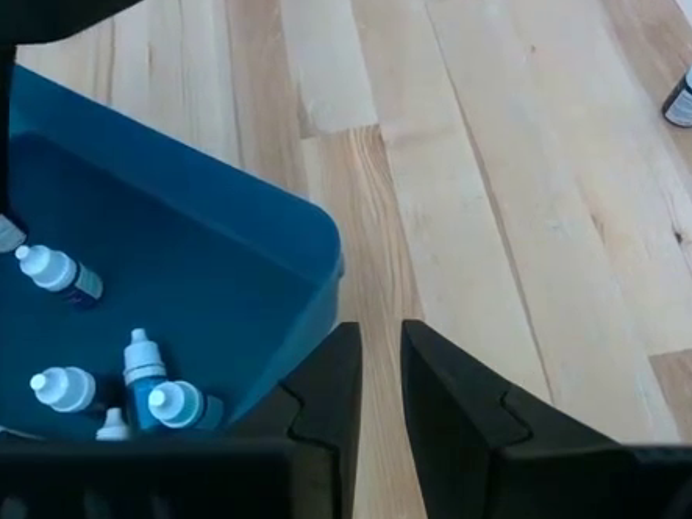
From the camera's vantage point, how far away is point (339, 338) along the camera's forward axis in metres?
0.10

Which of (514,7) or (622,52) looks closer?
(622,52)

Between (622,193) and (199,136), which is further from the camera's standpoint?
(199,136)

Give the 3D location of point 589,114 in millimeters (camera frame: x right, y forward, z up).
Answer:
(126, 263, 75)

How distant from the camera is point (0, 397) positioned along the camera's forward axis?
0.784 ft

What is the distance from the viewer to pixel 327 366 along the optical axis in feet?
0.27

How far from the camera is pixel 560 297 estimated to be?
22.8 centimetres

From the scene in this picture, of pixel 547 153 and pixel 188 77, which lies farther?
pixel 188 77

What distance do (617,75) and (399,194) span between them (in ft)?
0.44

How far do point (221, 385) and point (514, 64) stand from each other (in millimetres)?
229

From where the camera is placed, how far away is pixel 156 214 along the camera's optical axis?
26.9 cm

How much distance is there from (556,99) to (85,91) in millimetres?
278

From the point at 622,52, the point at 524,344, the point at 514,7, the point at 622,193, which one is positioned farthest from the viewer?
the point at 514,7

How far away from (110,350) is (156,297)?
0.03 meters

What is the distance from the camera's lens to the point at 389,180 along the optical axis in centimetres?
26.2

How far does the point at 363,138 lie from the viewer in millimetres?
273

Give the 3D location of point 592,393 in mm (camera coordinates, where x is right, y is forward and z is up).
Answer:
(103, 211, -56)

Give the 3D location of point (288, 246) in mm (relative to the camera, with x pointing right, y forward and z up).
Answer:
(-27, 232, 6)

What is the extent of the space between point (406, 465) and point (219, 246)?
0.449ft

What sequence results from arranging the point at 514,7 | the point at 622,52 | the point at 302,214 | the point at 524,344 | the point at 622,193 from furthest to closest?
the point at 514,7 → the point at 622,52 → the point at 622,193 → the point at 524,344 → the point at 302,214

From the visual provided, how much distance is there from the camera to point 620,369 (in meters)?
0.21

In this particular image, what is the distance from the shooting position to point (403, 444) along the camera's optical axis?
0.21m

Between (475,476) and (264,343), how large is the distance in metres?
0.18
